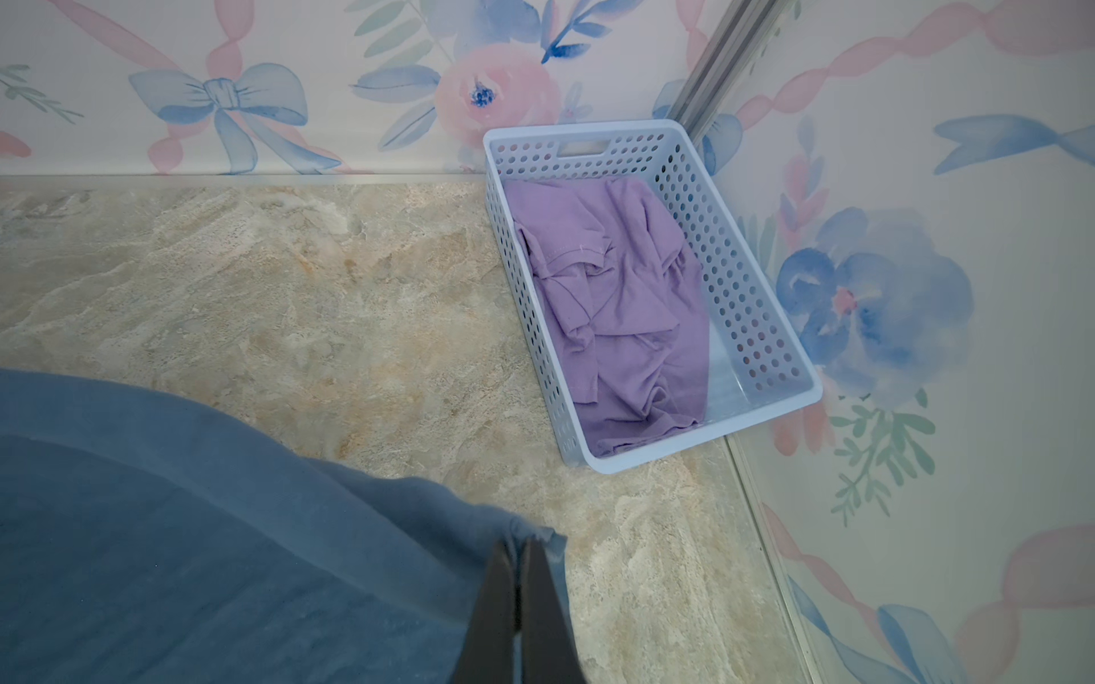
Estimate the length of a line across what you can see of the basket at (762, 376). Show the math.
Physical span ≈ 34.4 cm
Edges: (591, 124), (699, 443)
Apparent span = √((699 - 591)² + (443 - 124)²) = 337 px
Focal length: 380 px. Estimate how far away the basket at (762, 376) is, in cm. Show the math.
Distance from the camera = focal length · physical span / apparent span = 380 · 34.4 / 337 = 38.8 cm
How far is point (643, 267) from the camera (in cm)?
45.7
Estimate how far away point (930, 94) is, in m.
0.270
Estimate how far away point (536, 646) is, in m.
0.062
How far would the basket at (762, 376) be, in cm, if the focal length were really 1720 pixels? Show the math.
Distance from the camera = focal length · physical span / apparent span = 1720 · 34.4 / 337 = 175.6 cm
